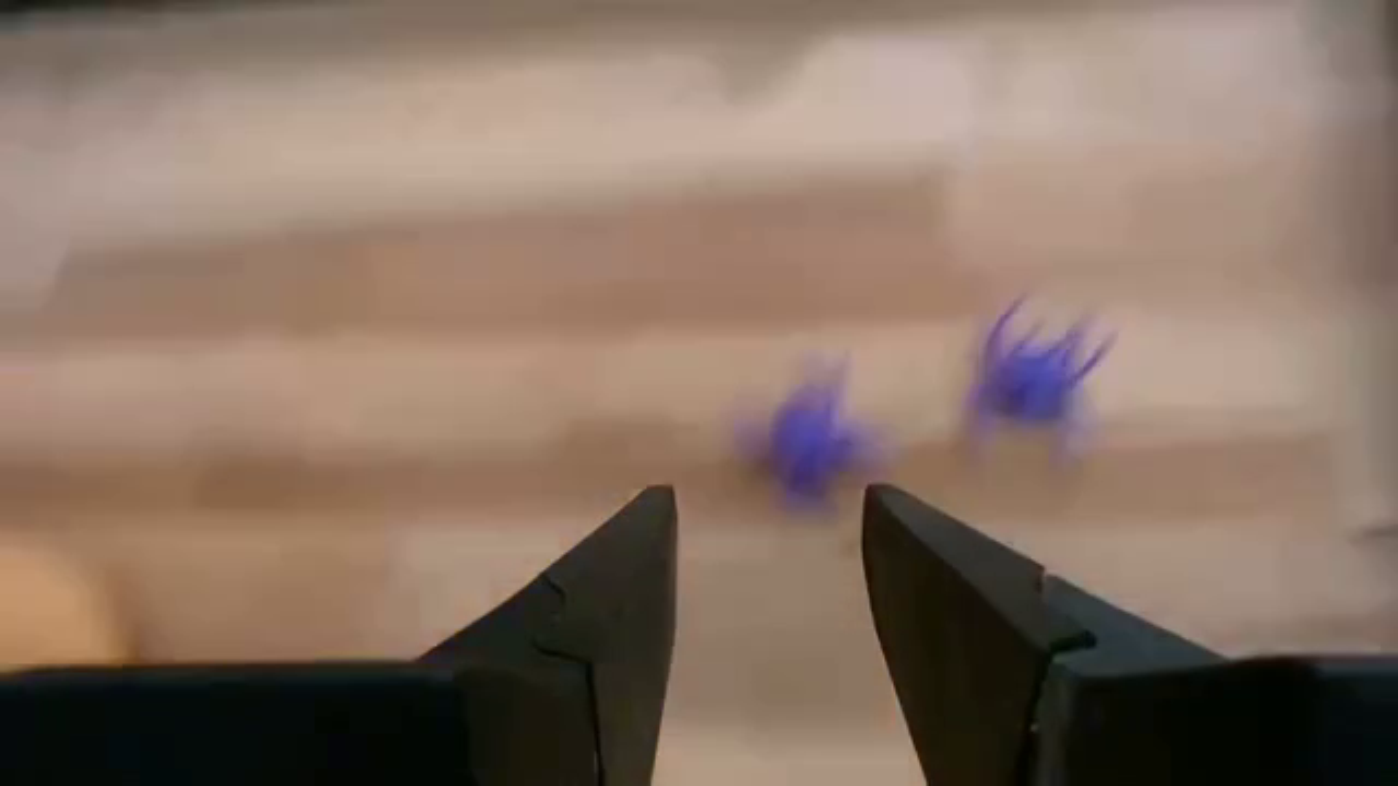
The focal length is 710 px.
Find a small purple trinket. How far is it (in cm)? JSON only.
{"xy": [1027, 391], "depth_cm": 15.2}
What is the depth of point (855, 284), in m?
0.160
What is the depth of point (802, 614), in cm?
14.9
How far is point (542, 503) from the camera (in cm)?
15.9
